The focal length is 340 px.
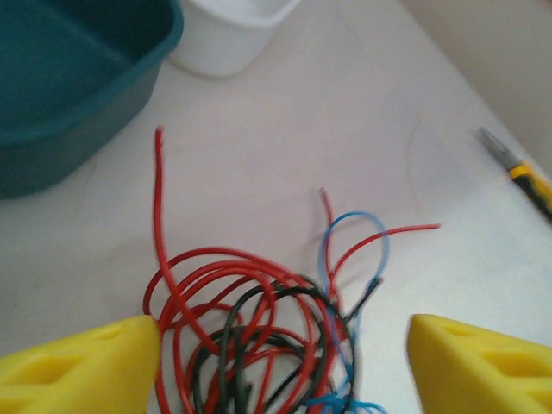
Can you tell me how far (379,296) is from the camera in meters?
0.244

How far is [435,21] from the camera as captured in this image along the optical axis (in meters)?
0.596

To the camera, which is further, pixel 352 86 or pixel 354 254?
pixel 352 86

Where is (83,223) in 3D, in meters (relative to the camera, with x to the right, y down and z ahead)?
(-0.102, 0.009, 0.178)

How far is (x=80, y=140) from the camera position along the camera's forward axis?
156 millimetres

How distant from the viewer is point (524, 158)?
0.481 m

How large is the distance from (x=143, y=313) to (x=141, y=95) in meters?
0.121

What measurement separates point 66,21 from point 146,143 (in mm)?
105

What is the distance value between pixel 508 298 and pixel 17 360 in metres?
0.364

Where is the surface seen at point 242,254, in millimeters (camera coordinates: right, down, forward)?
(-20, 29, 201)

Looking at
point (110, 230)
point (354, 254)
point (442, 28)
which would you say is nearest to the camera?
point (110, 230)

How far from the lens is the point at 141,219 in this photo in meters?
0.193

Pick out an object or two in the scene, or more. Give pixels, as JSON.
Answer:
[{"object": "looped cables", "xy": [259, 328]}]

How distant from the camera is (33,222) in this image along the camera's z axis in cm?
16.8

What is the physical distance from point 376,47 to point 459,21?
24.4 cm

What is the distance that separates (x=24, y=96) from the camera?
0.639 feet

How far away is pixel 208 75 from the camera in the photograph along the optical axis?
266mm

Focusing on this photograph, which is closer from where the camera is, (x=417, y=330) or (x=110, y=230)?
(x=417, y=330)
